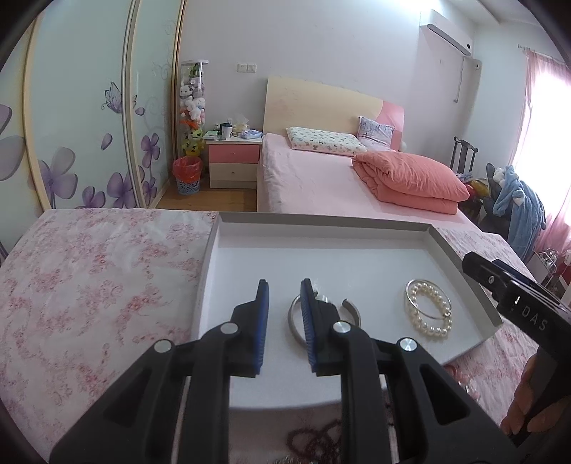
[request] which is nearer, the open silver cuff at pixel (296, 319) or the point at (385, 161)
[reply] I'd say the open silver cuff at pixel (296, 319).
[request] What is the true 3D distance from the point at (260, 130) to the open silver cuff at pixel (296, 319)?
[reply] It comes to 2.055 m.
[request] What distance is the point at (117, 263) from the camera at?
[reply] About 0.201 m.
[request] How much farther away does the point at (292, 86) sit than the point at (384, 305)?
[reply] Roughly 1.454 m farther from the camera.
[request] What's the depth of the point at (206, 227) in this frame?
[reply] That's 0.276 m.
